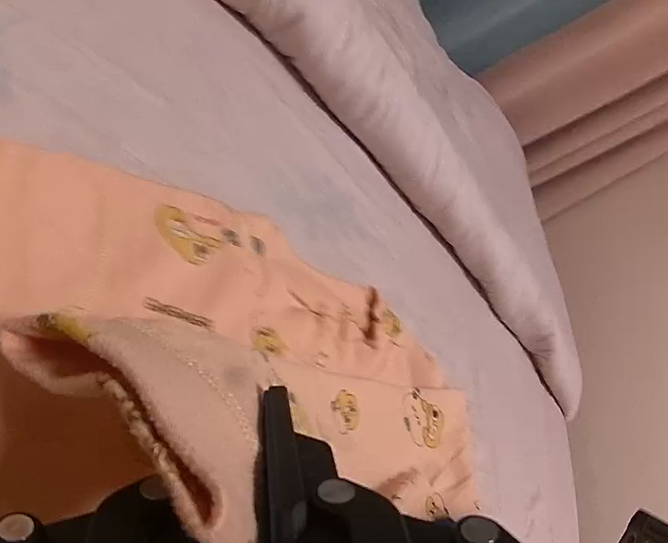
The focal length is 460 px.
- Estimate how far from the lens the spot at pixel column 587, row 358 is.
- The spot at pixel column 587, row 358 sits about 132.1 cm away.
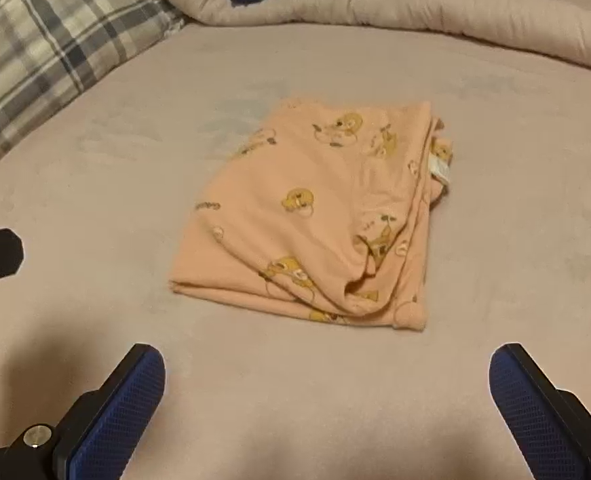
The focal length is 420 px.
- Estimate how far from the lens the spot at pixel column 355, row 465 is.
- The spot at pixel column 355, row 465 sits about 19.5 cm away.
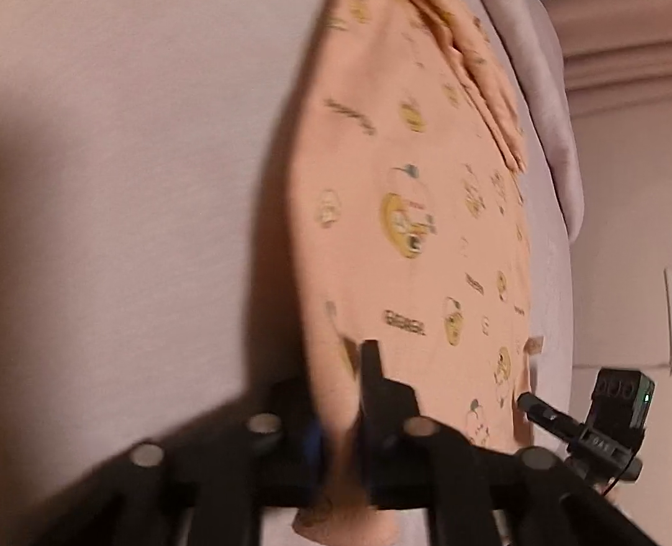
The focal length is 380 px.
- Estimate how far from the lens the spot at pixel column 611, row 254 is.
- The spot at pixel column 611, row 254 sits about 123.4 cm away.
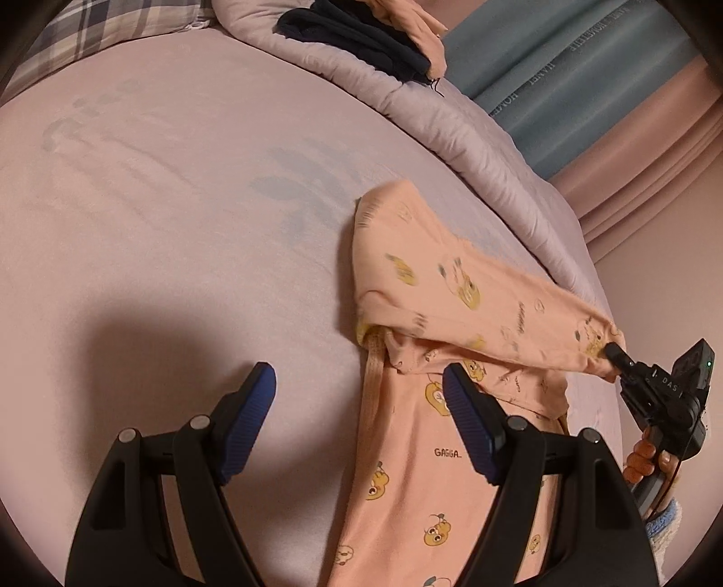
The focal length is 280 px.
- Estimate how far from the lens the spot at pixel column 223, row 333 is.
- The spot at pixel column 223, row 333 sits about 11.8 cm away.
